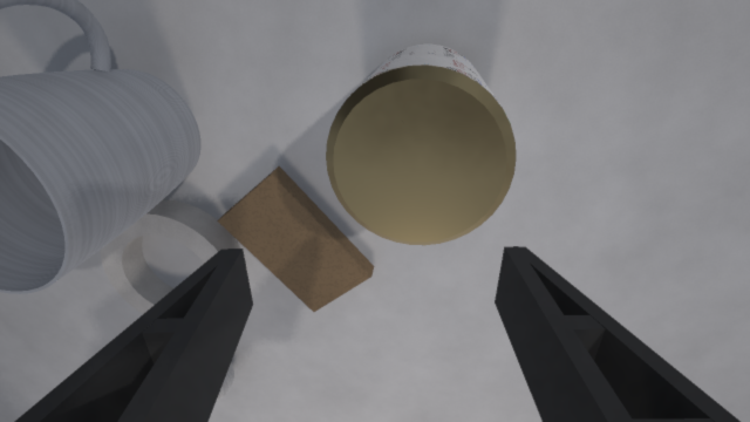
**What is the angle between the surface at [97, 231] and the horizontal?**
89 degrees

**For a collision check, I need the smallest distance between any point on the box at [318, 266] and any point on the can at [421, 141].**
6.9 cm

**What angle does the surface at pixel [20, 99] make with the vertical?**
1 degree

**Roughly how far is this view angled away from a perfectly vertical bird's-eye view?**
28 degrees

